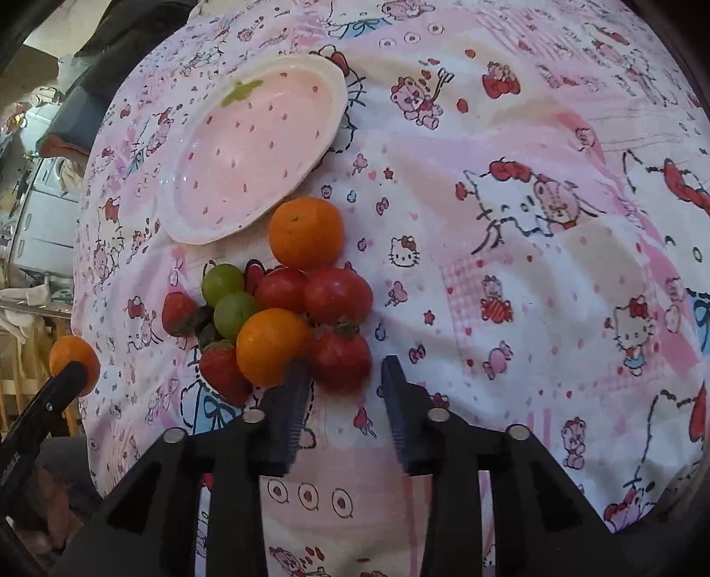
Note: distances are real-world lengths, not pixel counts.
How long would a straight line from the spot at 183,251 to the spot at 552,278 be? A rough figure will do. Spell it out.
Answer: Twenty-six centimetres.
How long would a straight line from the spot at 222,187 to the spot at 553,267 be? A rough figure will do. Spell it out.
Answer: Twenty-five centimetres.
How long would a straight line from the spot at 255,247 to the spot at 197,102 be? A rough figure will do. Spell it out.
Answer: Twenty-four centimetres.
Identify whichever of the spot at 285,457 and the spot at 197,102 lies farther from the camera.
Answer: The spot at 197,102.
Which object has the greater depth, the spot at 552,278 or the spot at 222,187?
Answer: The spot at 222,187.
